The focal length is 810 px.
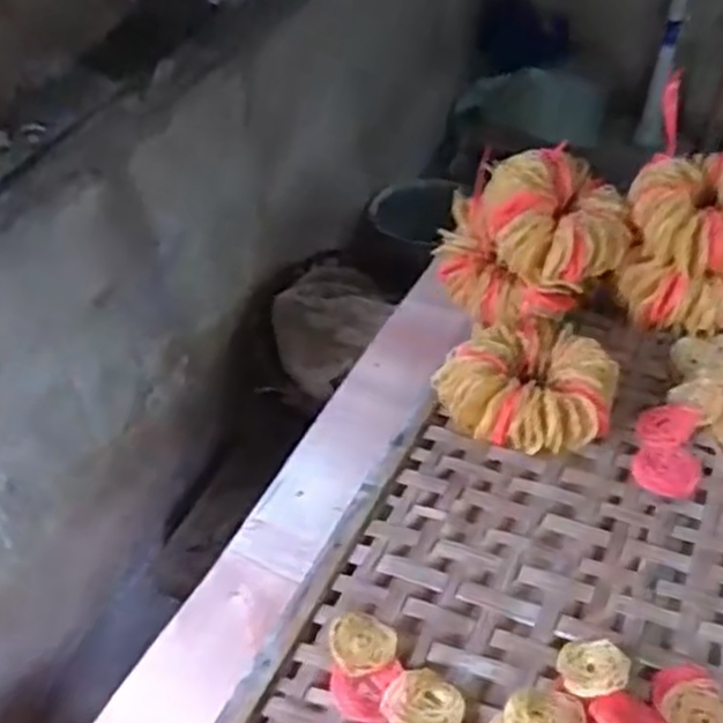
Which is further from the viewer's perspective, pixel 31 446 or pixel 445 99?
pixel 445 99

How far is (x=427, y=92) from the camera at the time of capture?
220.2 centimetres

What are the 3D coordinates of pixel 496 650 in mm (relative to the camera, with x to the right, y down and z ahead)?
(122, 262, 700)

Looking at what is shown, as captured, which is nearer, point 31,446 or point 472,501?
point 472,501

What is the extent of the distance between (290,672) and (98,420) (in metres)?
0.793

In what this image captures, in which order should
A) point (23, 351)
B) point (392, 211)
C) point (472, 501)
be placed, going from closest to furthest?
point (472, 501) < point (23, 351) < point (392, 211)

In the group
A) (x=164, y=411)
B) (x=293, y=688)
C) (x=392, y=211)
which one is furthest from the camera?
(x=392, y=211)

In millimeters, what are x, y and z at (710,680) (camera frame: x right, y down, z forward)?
(308, 283, 658)

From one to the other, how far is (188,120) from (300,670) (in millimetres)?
924

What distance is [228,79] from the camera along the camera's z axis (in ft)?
4.554

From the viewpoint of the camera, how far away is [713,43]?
2272 millimetres

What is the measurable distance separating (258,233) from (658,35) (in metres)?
1.463

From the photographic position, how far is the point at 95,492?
4.616 feet

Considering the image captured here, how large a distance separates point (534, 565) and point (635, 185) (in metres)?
0.453

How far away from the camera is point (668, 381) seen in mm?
920

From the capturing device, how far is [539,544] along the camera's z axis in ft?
2.554

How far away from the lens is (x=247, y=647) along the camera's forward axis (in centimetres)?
75.1

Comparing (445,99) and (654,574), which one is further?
(445,99)

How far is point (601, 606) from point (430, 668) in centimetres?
17.3

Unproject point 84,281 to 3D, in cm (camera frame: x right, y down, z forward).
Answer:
(-39.9, -11.3, 128.4)

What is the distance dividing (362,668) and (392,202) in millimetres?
1563

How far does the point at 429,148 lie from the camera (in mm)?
2296

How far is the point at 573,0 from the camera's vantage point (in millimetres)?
2409
